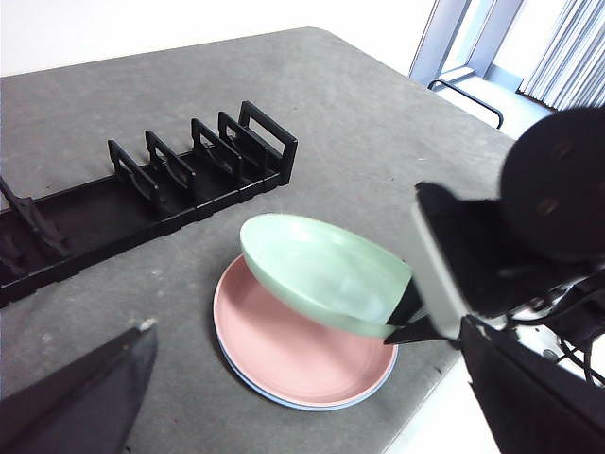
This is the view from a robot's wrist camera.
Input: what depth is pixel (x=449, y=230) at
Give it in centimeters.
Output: 25.8
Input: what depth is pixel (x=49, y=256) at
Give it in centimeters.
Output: 45.4
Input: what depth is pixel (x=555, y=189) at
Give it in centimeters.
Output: 19.8
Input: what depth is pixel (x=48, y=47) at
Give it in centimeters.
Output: 72.2
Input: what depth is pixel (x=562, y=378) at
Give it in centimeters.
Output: 8.5
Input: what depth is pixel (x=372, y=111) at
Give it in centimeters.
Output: 90.0
